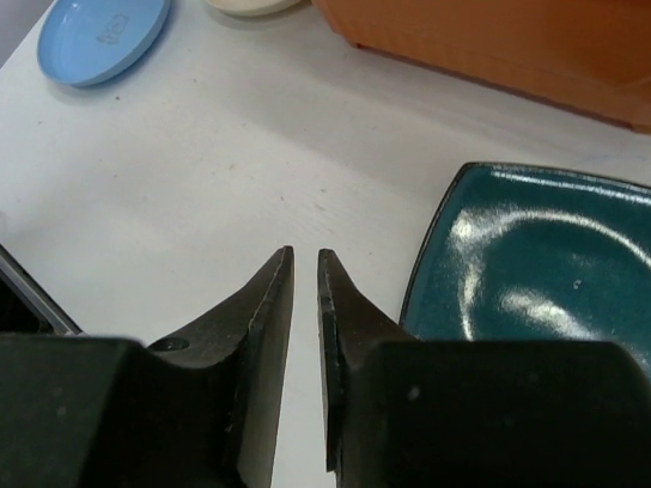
Is the orange plastic bin at pixel (x=589, y=28) less than 100 millimetres away from the gripper tips or not? Reply YES or NO.
NO.
